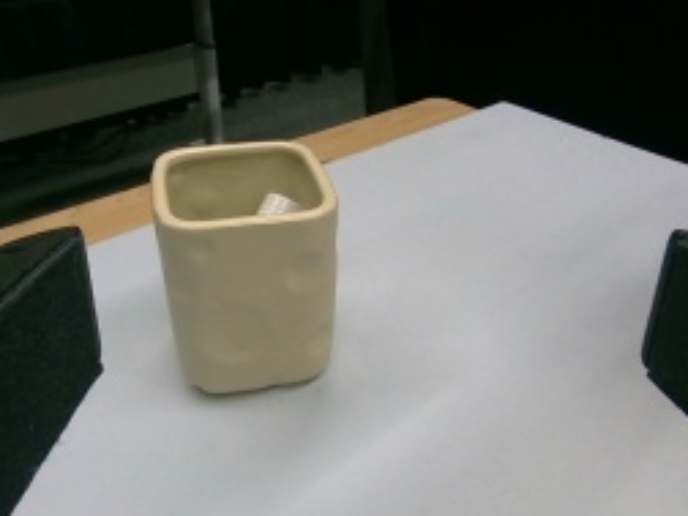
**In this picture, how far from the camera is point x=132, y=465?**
Somewhere near 27.6 cm.

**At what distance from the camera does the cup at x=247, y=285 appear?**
Roughly 26.9 cm.

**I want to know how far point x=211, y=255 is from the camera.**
Around 25.7 cm.

